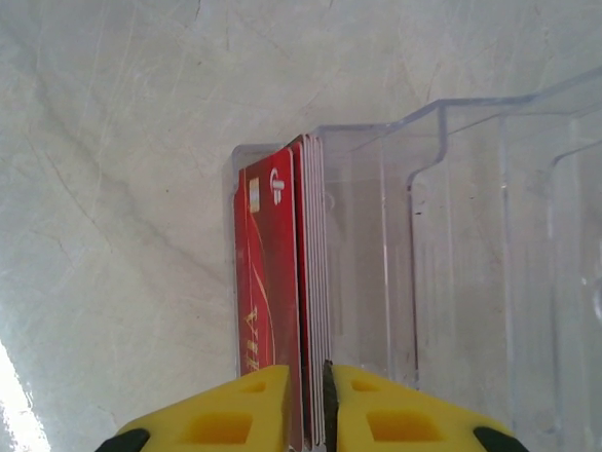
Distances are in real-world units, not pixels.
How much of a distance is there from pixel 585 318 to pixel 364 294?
0.341 ft

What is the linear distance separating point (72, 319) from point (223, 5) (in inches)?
5.39

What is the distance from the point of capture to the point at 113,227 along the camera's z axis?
0.16m

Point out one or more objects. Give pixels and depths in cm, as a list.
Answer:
- red VIP card [262,295]: 13.1 cm

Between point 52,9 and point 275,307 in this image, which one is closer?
point 275,307

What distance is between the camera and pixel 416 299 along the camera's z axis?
16.9 cm

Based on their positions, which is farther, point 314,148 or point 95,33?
point 95,33

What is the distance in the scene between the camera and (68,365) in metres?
0.15

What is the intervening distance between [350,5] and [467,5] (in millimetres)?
52

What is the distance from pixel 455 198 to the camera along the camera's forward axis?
0.567 ft

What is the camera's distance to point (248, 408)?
70 mm

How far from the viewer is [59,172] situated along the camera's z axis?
154 mm

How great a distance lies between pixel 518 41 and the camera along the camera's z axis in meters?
0.18

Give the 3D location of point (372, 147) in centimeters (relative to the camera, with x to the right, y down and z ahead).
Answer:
(3.0, -3.3, 16.9)

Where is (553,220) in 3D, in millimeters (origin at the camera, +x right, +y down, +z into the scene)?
(113, -2, 178)

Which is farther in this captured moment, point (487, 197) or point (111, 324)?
point (487, 197)

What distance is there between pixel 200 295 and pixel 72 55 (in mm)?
105

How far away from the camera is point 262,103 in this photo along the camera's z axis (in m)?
0.16
